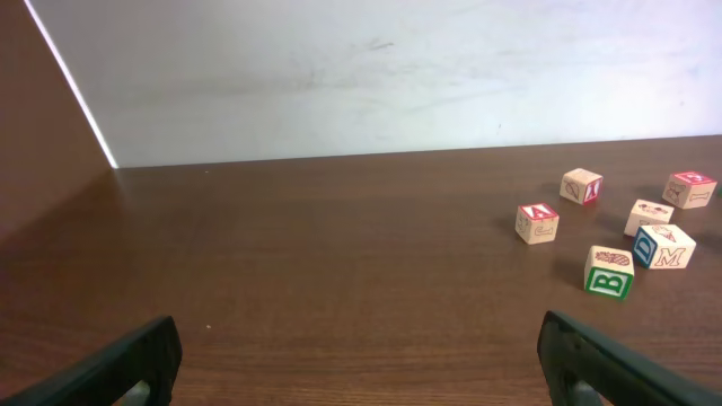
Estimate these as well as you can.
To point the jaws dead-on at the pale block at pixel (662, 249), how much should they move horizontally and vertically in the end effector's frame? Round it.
Right: 27 cm and down: 11 cm

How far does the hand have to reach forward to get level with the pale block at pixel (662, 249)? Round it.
20 cm

